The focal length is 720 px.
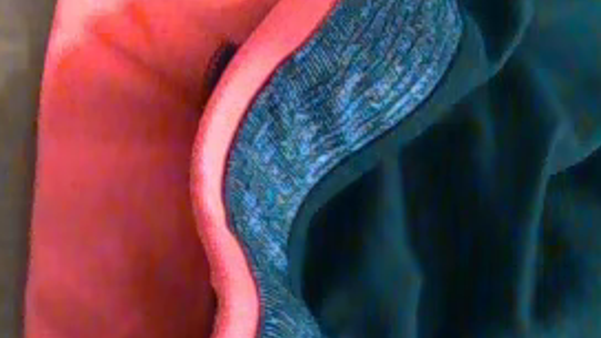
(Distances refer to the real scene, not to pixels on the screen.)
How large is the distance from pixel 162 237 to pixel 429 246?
72 millimetres

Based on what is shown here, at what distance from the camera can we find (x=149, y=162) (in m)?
0.18

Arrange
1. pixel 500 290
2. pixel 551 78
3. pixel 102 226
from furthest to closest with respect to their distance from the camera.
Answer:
pixel 551 78 → pixel 500 290 → pixel 102 226

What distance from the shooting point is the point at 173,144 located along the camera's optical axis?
0.18 m

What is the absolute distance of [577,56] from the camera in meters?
0.23

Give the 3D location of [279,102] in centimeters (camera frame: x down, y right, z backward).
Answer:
(-1.5, -0.5, -16.8)

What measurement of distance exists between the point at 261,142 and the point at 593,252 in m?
0.10

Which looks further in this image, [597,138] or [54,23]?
[597,138]

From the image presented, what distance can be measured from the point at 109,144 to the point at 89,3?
0.03 m

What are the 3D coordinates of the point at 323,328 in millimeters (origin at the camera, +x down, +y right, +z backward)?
(41, 5, -182)

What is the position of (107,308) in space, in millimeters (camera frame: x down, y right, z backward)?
(33, -46, -163)

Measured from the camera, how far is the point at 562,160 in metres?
0.21

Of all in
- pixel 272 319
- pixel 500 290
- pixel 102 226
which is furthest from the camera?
pixel 500 290

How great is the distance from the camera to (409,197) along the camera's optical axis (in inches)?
7.83

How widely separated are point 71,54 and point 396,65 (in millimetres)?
80

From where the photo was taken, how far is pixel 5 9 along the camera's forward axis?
17.1cm

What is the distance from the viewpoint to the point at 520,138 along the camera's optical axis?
0.20 metres

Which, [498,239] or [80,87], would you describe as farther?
[498,239]

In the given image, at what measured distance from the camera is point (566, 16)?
0.22 meters

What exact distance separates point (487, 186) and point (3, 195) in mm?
124

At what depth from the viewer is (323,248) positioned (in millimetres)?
192

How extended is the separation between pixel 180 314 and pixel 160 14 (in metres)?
0.07

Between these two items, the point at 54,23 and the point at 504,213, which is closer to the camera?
the point at 54,23
